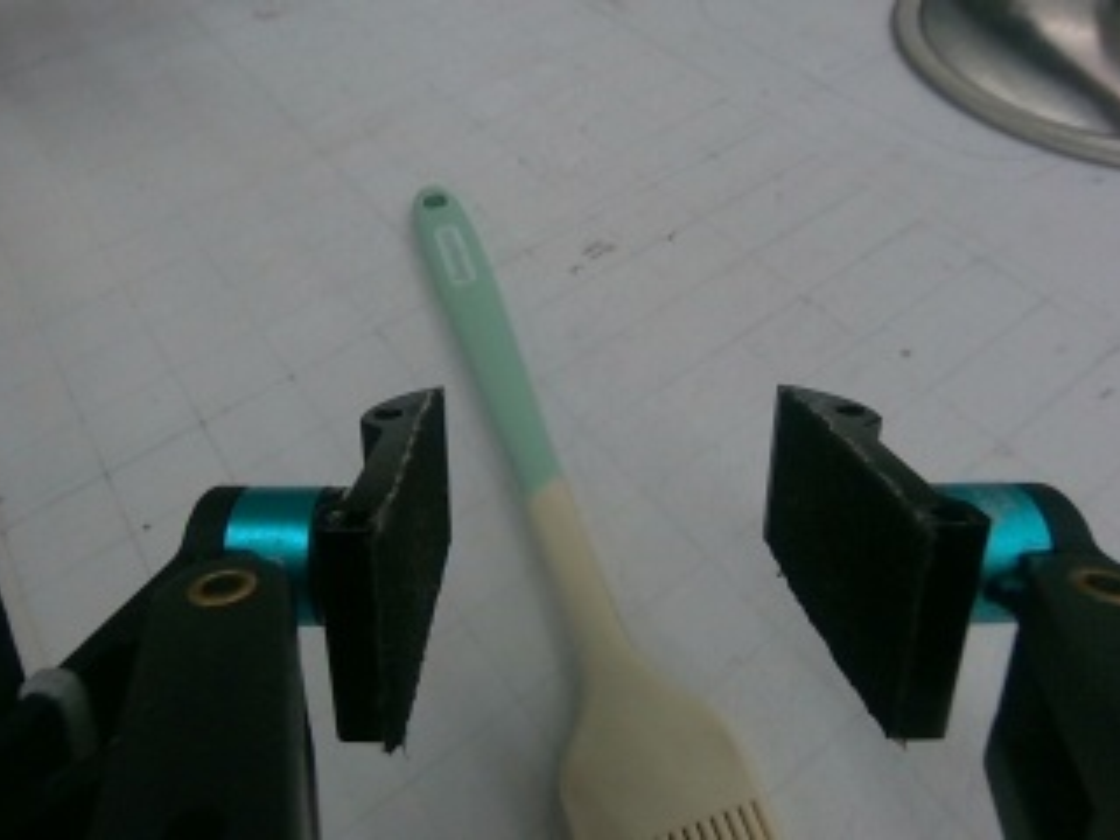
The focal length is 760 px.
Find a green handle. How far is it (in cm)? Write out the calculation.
Location: (453, 250)
Opposite edges: (462, 348), (514, 329)
Span in pixels = √((514 - 462)² + (348 - 329)²) = 55 px
Physical span ≈ 1.4 cm
Depth = focal length · physical span / span in pixels = 760 · 1.4 / 55 = 19.3 cm
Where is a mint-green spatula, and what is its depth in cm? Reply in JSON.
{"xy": [659, 778], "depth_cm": 12.4}
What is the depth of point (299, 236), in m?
0.22
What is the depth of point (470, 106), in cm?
25.6
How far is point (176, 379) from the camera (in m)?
0.19
